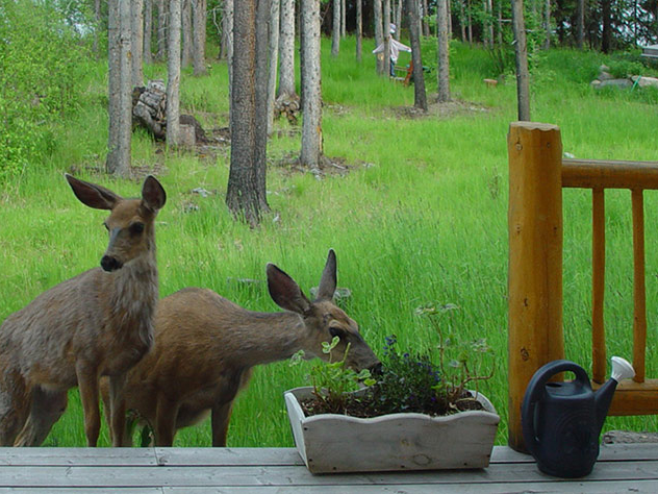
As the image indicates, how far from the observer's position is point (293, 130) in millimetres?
19752

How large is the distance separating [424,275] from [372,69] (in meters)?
23.1

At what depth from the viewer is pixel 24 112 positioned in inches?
508

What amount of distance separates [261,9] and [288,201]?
9.62 ft

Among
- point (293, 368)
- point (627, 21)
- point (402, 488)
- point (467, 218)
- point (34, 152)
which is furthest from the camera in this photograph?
point (627, 21)

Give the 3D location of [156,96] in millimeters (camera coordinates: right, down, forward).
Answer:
(-3025, -2642, 16796)

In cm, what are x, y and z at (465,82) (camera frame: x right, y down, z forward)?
(393, -471, 2784)

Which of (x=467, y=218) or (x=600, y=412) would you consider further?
(x=467, y=218)

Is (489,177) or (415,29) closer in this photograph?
(489,177)

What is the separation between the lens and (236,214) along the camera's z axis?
10927 mm

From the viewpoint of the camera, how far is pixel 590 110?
21.3m

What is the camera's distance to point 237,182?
1114 cm

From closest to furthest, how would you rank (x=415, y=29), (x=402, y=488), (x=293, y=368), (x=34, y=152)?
(x=402, y=488) < (x=293, y=368) < (x=34, y=152) < (x=415, y=29)

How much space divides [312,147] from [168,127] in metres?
2.48

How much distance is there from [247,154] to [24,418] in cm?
730

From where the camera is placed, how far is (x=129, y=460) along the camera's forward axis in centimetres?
368

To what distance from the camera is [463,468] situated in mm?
3743

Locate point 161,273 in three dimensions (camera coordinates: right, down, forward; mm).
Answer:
(-1432, 227, 8198)

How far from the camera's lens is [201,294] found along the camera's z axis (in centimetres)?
456

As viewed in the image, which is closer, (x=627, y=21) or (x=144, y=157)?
(x=144, y=157)

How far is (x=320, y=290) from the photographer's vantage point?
419cm

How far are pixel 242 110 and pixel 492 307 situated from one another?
4.74 metres

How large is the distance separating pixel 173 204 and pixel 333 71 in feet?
55.0
